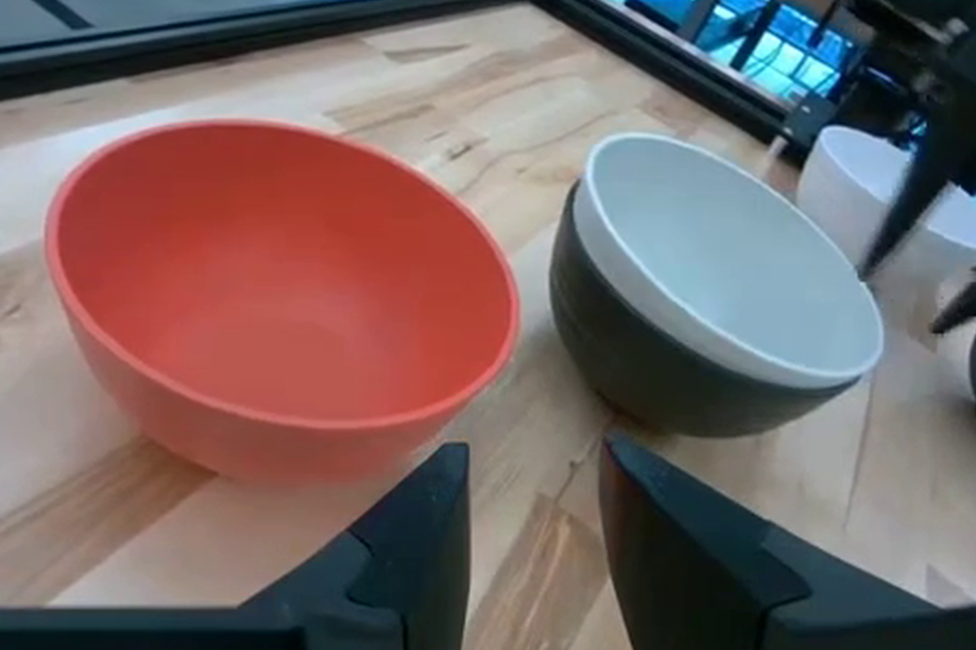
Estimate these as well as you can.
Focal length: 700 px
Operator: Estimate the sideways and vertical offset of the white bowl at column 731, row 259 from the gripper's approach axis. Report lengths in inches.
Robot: 5.0 to the right, 1.0 down
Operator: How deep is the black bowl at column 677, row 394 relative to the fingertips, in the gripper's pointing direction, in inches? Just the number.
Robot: 6.2
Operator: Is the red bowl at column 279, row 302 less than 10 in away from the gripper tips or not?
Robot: Yes.
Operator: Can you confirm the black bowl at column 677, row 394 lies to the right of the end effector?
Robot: Yes.
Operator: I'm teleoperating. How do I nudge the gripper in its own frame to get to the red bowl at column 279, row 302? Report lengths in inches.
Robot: 3.5 to the left, 1.0 down, 7.2 forward
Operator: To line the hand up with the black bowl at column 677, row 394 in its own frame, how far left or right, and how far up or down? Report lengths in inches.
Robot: 2.9 to the right, 2.2 down
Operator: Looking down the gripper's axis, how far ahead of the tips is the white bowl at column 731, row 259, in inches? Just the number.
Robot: 10.4
